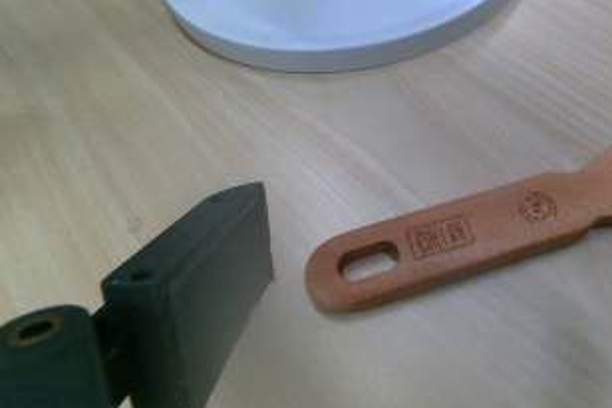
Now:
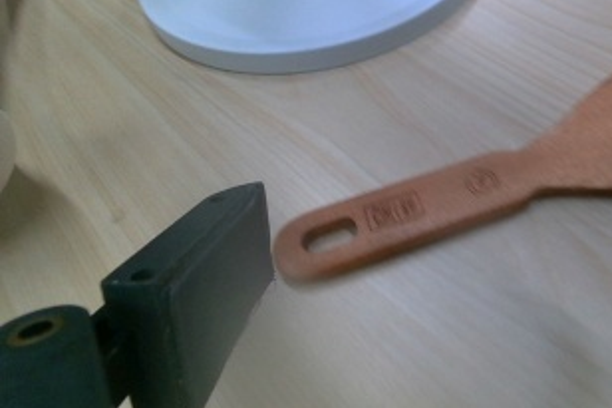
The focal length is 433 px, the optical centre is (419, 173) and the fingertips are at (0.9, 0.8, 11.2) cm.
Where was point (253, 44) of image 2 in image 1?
[279, 40]
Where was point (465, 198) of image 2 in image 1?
[519, 224]
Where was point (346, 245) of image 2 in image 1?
[387, 273]
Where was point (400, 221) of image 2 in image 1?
[447, 248]
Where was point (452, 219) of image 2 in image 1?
[504, 249]
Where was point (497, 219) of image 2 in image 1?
[553, 250]
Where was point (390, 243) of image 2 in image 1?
[436, 273]
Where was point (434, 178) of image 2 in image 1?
[483, 200]
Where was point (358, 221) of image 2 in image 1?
[400, 246]
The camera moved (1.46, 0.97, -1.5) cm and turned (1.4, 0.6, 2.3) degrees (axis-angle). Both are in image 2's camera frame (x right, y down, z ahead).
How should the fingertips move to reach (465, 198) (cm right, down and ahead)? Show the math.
Match in image 1: (519, 224)
Lens distortion: small
Corrected for the turn = (519, 224) rotated by (-1.4, -0.6, -2.3) degrees = (517, 231)
Shift in x = 517 - 465 = 52 px
Pixels from centre = 517 - 419 = 98 px
Depth = (focal length * move right - pixels from centre * move ahead) / shift = (433 * 1.46 - 98 * (-1.5)) / 52 = (632.18 - (-147)) / 52 = 779.18 / 52 = 15.0 cm
Right of the camera = (x - centre x) * depth / focal length = (465 - 419) * 15.0 / 433 = 1.6 cm
Down from the camera = (y - centre y) * depth / focal length = (198 - 173) * 15.0 / 433 = 0.9 cm
Offset = (right, down, depth) - fingertips = (1.6, 0.9, 15.0) - (0.9, 0.8, 11.2) = (0.7, 0.1, 3.8) cm
If I closed now, would that point be between the fingertips? no
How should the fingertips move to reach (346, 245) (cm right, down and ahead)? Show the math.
Match in image 1: (387, 273)
Lens distortion: small
Corrected for the turn = (387, 273) rotated by (-1.4, -0.6, -2.3) degrees = (387, 286)
Shift in x = 387 - 346 = 41 px
Pixels from centre = 387 - 419 = -32 px
Depth = (focal length * move right - pixels from centre * move ahead) / shift = (433 * 1.46 - (-32) * (-1.5)) / 41 = (632.18 - 48) / 41 = 584.18 / 41 = 14.2 cm
Right of the camera = (x - centre x) * depth / focal length = (346 - 419) * 14.2 / 433 = -2.4 cm
Down from the camera = (y - centre y) * depth / focal length = (245 - 173) * 14.2 / 433 = 2.4 cm
Offset = (right, down, depth) - fingertips = (-2.4, 2.4, 14.2) - (0.9, 0.8, 11.2) = (-3.3, 1.6, 3.0) cm
If I closed now, would that point be between the fingertips? no
